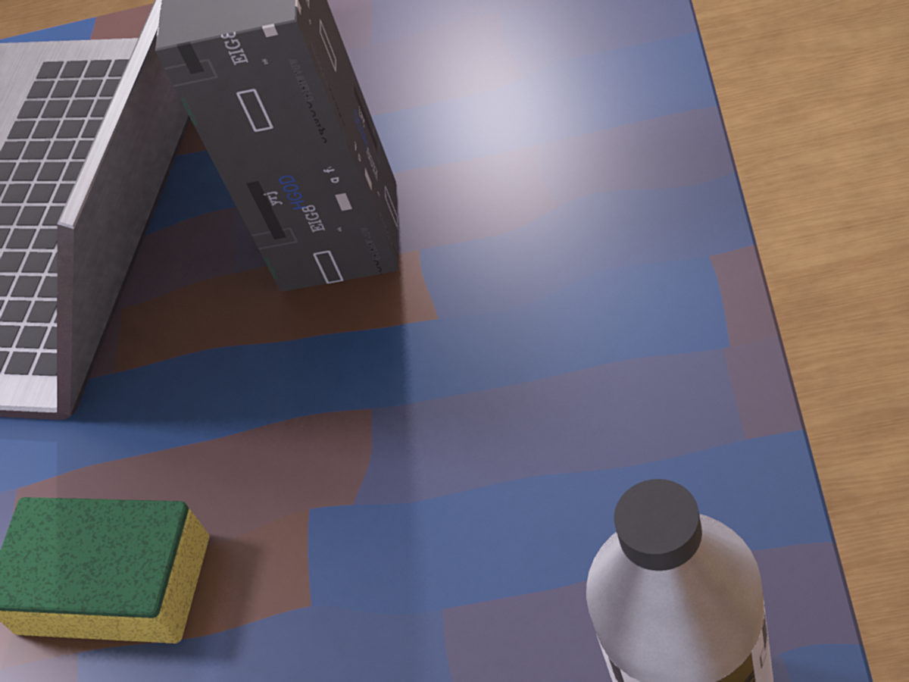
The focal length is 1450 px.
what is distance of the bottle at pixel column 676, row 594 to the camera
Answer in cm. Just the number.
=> 52.3
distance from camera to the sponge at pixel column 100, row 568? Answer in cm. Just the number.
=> 73.5
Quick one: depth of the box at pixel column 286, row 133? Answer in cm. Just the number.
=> 76.1
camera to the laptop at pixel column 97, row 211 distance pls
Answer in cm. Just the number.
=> 72.9
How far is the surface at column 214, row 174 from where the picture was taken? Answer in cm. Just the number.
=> 93.9
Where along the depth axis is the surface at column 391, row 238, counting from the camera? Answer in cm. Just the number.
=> 84.9
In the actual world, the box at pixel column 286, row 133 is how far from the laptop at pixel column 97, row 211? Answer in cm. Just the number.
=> 10.6
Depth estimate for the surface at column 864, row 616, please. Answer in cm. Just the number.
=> 156.1
